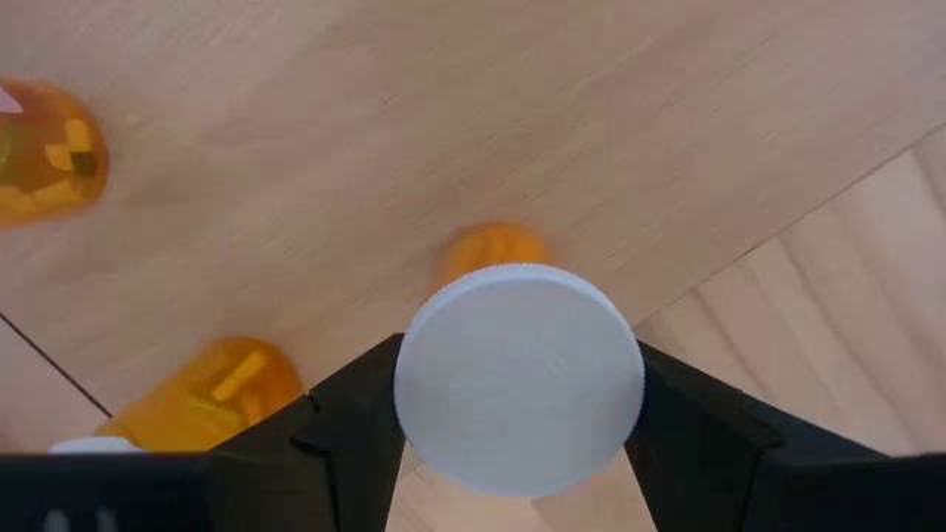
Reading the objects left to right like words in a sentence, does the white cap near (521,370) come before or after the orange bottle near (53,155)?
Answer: After.
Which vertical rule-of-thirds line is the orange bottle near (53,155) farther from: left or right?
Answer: Right.
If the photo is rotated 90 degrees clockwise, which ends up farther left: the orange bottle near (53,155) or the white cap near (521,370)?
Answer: The white cap.
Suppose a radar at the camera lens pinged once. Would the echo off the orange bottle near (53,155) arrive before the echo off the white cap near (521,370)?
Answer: No.
